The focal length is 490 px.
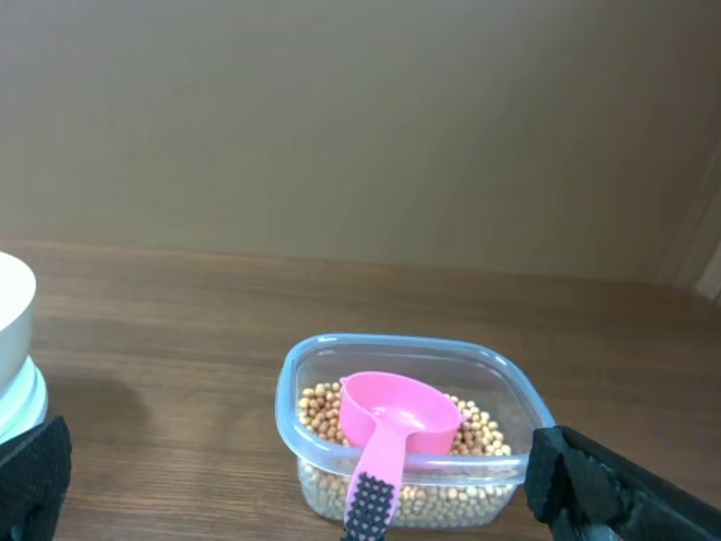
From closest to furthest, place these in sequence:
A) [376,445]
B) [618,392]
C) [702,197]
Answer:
[376,445] < [618,392] < [702,197]

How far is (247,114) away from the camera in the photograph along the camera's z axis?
0.554 metres

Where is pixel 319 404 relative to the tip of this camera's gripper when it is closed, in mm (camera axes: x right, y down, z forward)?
(-18, 56, 233)

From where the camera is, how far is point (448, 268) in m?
0.665

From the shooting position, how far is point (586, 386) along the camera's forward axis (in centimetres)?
46.4

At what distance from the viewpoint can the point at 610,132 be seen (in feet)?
2.022

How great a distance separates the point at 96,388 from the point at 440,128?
1.501 ft

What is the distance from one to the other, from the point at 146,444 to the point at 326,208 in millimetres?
369

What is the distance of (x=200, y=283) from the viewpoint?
53.8 cm

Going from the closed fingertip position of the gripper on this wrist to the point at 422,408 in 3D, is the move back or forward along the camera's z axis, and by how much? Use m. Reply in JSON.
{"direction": "forward", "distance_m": 0.229}

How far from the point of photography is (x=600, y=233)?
0.675 m

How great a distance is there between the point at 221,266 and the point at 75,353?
215mm

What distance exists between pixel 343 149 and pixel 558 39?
0.866 feet

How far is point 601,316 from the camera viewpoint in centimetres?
60.1

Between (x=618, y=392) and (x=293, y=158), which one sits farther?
(x=293, y=158)

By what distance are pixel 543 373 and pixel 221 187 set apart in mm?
410

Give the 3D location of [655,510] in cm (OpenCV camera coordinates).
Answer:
(3.9, 3.2, 7.0)

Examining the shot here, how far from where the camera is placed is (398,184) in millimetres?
611

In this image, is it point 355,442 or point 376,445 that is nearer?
point 376,445

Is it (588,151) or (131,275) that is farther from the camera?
(588,151)

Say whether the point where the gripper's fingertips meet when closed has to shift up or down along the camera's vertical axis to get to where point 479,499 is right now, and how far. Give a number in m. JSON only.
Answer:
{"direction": "down", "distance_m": 0.091}

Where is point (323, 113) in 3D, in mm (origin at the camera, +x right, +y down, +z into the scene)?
(-44, -182, 564)

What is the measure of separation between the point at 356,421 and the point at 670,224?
585 mm

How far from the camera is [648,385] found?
0.482 m

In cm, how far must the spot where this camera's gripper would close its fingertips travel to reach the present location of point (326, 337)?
24.5

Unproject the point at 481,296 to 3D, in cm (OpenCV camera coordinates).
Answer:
(14.3, 3.1, 60.3)

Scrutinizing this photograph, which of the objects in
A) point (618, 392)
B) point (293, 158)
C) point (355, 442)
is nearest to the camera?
point (355, 442)
